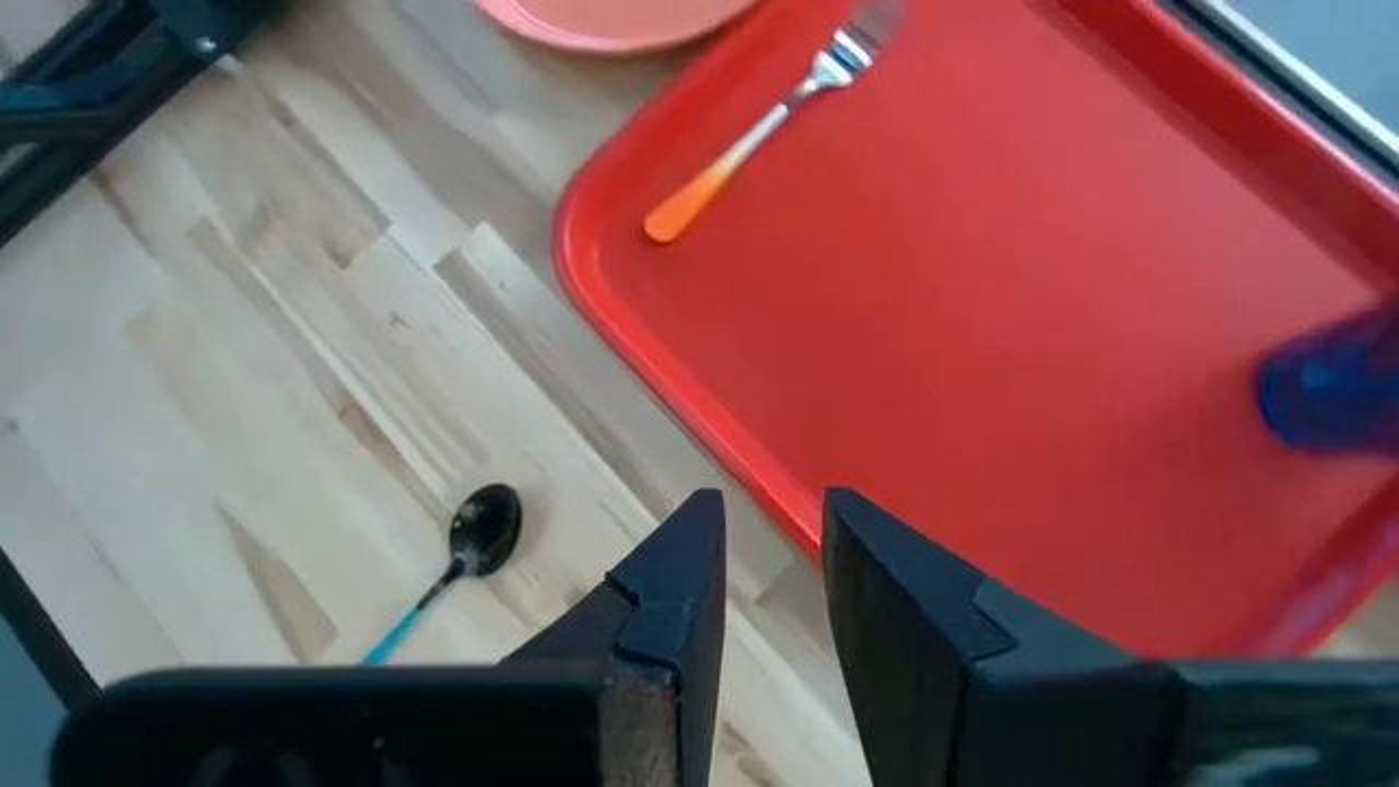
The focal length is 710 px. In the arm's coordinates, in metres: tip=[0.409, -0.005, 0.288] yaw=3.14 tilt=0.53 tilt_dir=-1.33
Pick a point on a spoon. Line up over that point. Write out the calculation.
Spoon: at (488, 527)
Going straight down, the gripper lands at: (803, 511)
Gap right in the picture ≈ -0.172 m
Gap up in the picture ≈ -0.010 m
Picture right, in the arm's axes = (cos(yaw), sin(yaw)) = (cos(3.14), sin(3.14)) = (-1.000, 0.002)
Picture up, in the arm's axes = (-sin(yaw), cos(yaw)) = (-0.002, -1.000)
Move = gap right · picture right + gap up · picture up = -0.172 · (-1.000, 0.002) + (-0.010) · (-0.002, -1.000) = (0.172, 0.010) m
Target = tip + move = (0.409, -0.005) + (0.172, 0.010) = (0.581, 0.005) m
Length of the move = √(0.172² + 0.010²) = 0.172 m
Lined up already (within 0.02 m)? 0.172 ≥ 0.02, so no
